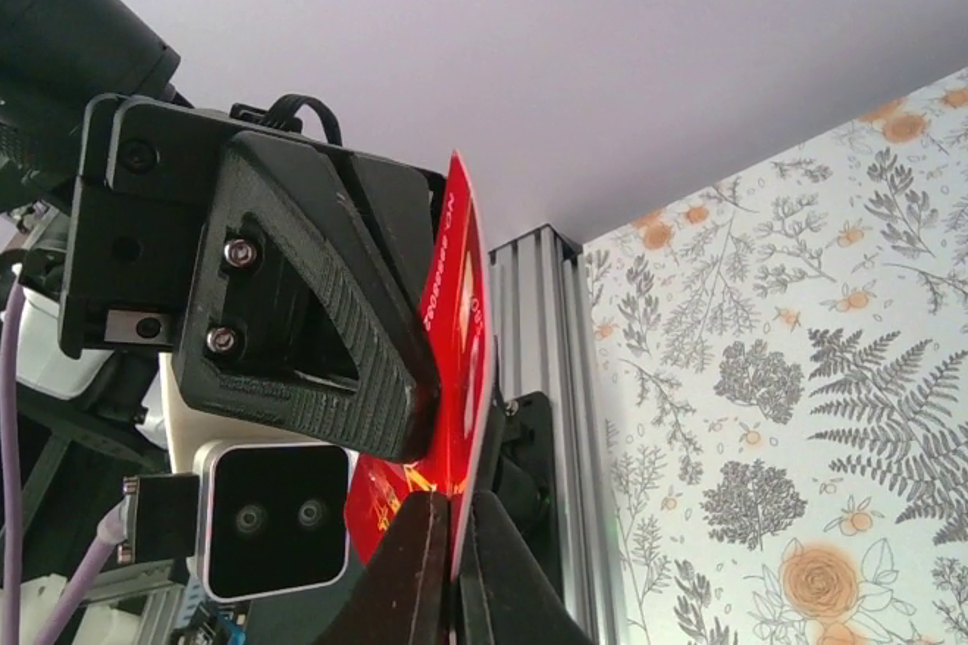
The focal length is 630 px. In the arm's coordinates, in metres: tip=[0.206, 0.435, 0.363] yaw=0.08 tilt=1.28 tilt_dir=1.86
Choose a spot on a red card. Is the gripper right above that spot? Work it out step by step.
Red card: at (464, 337)
Spot straight below the gripper: below the image
Gap right in the image: about 0.013 m
Gap up in the image: about 0.018 m
Image right, in the arm's axes = (cos(yaw), sin(yaw)) = (cos(0.08), sin(0.08)) = (0.997, 0.080)
Image up, in the arm's axes = (-sin(yaw), cos(yaw)) = (-0.080, 0.997)
Move = gap right * image right + gap up * image up = 0.013 * (0.997, 0.080) + 0.018 * (-0.080, 0.997) = (0.012, 0.019) m
Target = tip + move = (0.206, 0.435) + (0.012, 0.019) = (0.218, 0.454) m
Length of the move = sqrt(0.012^2 + 0.019^2) = 0.022 m
Lined up (within 0.02 m)? 0.022 >= 0.02, so no
